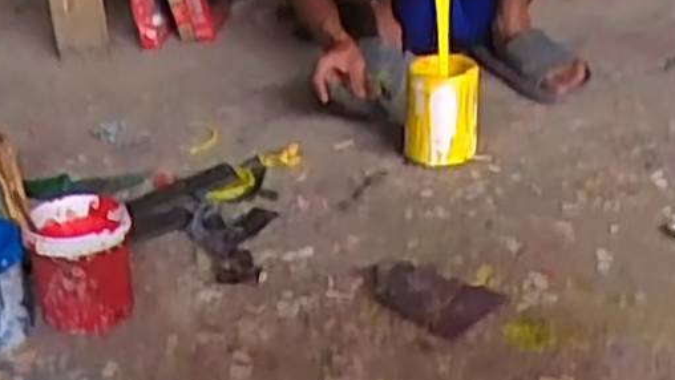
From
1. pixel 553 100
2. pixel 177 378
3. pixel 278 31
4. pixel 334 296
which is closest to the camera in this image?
pixel 177 378

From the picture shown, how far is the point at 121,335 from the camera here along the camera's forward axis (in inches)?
43.09

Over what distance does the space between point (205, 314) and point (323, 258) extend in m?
0.18

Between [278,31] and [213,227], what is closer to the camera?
[213,227]

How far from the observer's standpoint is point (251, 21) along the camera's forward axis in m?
1.79

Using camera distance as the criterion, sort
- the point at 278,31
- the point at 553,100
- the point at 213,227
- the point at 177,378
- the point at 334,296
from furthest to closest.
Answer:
the point at 278,31, the point at 553,100, the point at 213,227, the point at 334,296, the point at 177,378

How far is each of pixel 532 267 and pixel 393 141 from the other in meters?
0.30

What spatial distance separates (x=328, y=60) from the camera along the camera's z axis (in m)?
1.39

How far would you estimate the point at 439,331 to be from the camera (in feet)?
3.52

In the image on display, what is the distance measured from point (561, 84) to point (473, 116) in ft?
0.50

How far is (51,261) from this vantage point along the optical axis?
1.06 m

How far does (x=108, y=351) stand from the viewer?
1079 millimetres

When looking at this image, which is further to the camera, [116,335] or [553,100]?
[553,100]

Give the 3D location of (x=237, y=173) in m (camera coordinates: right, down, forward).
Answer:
(-0.133, -0.022, 1.343)

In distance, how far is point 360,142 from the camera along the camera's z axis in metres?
1.37

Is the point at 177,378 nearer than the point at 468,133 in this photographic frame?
Yes

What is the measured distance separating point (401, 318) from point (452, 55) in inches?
17.75

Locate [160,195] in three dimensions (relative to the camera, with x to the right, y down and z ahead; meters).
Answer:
(-0.228, 0.007, 1.298)

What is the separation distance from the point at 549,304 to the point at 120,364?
45.9cm

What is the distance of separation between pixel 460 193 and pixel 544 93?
1.083ft

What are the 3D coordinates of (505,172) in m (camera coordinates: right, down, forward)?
(0.209, -0.021, 1.320)

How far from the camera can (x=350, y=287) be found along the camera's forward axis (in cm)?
115.3

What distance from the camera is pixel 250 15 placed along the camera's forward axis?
1784 mm
